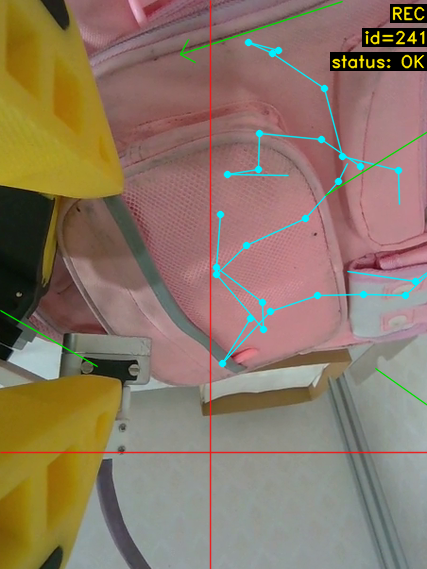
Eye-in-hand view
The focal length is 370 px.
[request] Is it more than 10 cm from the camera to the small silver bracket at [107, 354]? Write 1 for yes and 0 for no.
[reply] 1
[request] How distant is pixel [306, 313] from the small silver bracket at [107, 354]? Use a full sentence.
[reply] The distance from the small silver bracket at [107, 354] to pixel [306, 313] is 13.4 cm.
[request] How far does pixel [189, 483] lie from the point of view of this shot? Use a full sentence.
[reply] Measured from the camera, pixel [189, 483] is 65.6 cm away.
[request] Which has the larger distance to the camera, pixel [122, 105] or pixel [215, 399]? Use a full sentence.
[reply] Between pixel [215, 399] and pixel [122, 105], the one that lies farther from the camera is pixel [215, 399].
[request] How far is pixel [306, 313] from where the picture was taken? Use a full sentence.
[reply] Relative to the camera, pixel [306, 313] sits at a depth of 24.2 cm.
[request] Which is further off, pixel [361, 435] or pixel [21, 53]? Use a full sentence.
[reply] Between pixel [361, 435] and pixel [21, 53], the more distant from the lens is pixel [361, 435].
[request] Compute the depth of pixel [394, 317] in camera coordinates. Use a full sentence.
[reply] In this image, the depth of pixel [394, 317] is roughly 27.0 cm.
